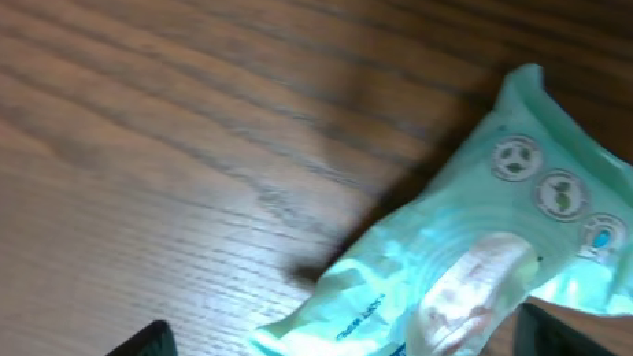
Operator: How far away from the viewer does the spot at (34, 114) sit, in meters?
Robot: I'd say 0.17 m.
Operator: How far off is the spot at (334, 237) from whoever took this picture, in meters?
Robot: Somewhere near 0.16 m.
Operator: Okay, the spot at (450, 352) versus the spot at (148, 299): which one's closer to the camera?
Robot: That would be the spot at (450, 352).
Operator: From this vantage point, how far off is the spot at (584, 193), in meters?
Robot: It's roughly 0.11 m from the lens.
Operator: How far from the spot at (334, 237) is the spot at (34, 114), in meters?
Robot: About 0.12 m, straight-line.
